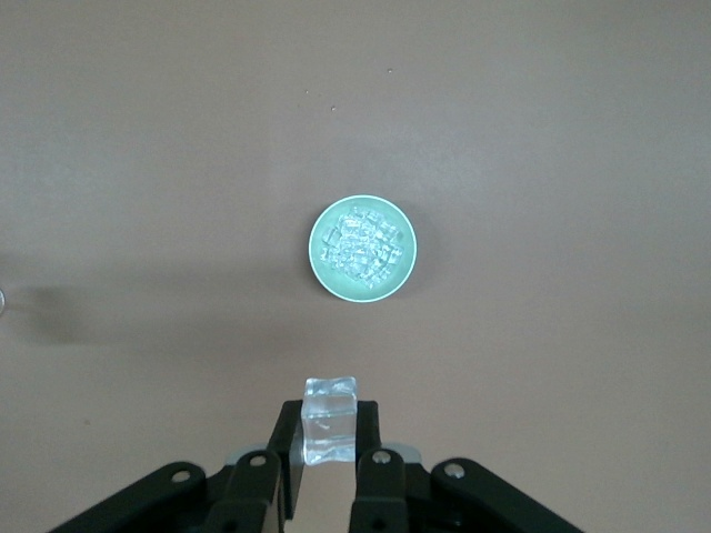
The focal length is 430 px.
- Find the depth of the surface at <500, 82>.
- roughly 565 millimeters
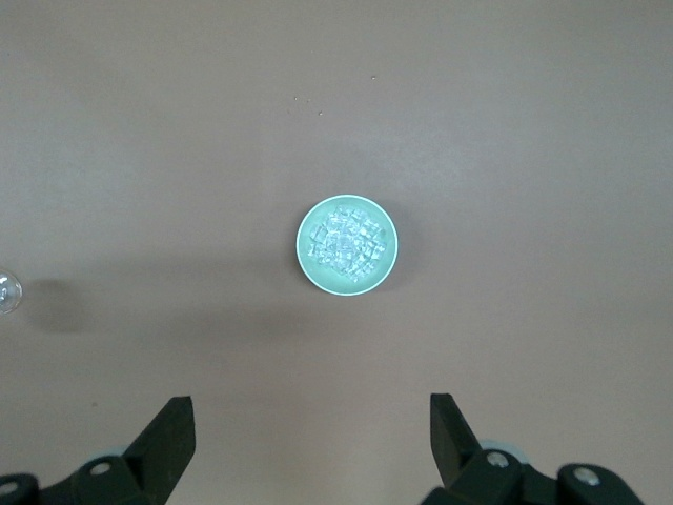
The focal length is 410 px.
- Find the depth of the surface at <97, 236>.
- roughly 593 millimeters
